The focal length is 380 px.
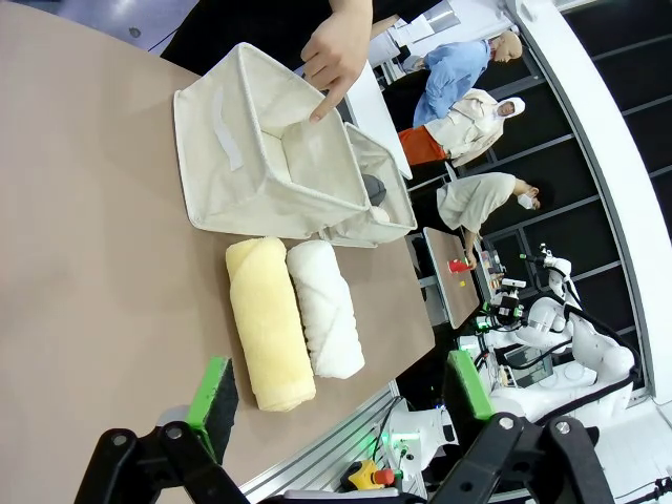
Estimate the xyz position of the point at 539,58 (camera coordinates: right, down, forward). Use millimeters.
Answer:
(2382, -2334, 3577)

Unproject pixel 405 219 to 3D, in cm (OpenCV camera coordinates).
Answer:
(17.4, -9.4, 92.7)

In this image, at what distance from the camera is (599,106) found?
3.252m

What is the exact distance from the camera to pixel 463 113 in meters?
2.869

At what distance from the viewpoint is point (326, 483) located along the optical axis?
0.706 meters

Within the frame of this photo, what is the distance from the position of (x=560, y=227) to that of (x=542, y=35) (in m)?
2.273

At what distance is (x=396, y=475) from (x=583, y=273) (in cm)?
391.9

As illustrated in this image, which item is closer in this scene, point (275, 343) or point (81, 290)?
point (81, 290)

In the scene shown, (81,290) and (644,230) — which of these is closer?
(81,290)

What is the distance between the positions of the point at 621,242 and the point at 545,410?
12.195ft

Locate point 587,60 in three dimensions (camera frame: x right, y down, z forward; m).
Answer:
(2.860, -2.242, 3.228)

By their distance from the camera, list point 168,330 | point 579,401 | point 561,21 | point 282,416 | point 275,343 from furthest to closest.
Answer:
point 561,21 → point 579,401 → point 282,416 → point 275,343 → point 168,330

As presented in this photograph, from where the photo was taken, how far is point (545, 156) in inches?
149.39

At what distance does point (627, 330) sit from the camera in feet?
11.301

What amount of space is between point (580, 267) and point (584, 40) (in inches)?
105.29

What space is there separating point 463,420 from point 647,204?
4.509m

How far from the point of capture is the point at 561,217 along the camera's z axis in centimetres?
379.6

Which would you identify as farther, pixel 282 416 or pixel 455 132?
pixel 455 132

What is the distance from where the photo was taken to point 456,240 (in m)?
2.758

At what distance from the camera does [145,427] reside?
11.98 inches

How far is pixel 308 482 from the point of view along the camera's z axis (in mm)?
662

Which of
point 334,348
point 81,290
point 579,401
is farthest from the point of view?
point 579,401

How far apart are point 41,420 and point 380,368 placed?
65.3 centimetres
